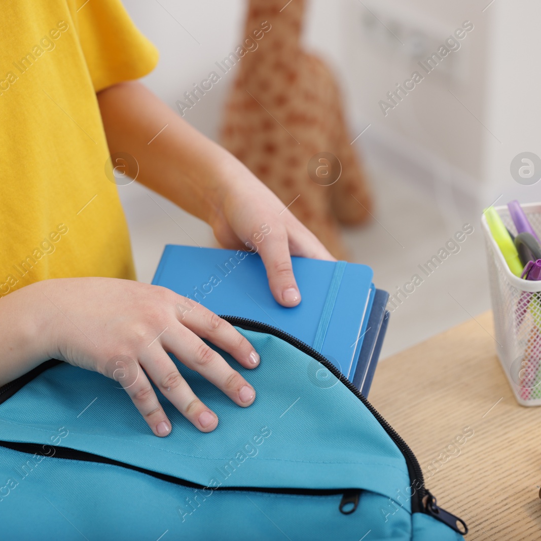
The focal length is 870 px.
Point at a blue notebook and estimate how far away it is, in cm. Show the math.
Position in the image: (315, 319)
Edge pixels: (162, 259), (381, 332)
Size in pixels = √((381 - 162)² + (332 - 259)²) = 231 px
Real size ≈ 14.7 cm
Distance from the camera = focal length × real size / size in pixels = 870 × 14.7 / 231 = 55.4 cm
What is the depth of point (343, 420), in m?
0.470
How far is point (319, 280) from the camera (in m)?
0.556
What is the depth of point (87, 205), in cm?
61.7
